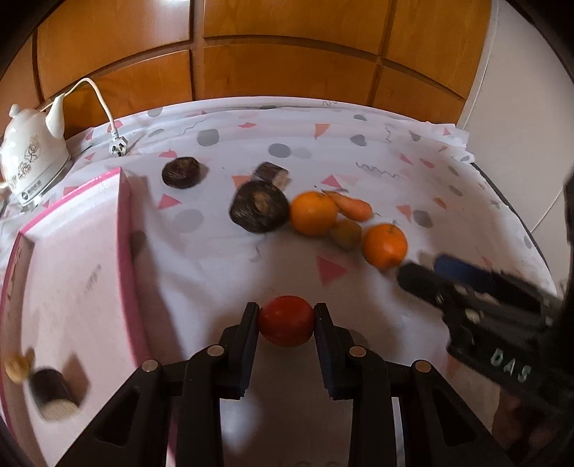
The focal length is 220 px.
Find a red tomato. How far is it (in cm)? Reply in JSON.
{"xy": [286, 323], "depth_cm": 10.3}
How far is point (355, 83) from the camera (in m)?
0.370
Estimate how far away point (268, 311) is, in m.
0.107
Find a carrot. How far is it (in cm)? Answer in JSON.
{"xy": [353, 206], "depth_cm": 19.5}
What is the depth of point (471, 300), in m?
0.075
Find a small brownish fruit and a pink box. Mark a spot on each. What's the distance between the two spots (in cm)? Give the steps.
Small brownish fruit: at (345, 234), depth ≈ 17.5 cm
Pink box: at (123, 223), depth ≈ 14.6 cm
Offset in the image plane ≈ 18.3 cm
Depth offset = 17.5 − 14.6 = 2.9 cm
Straight-line distance = √(offset in the image plane² + depth offset²) = √(18.3² + 2.9²) = 18.5 cm
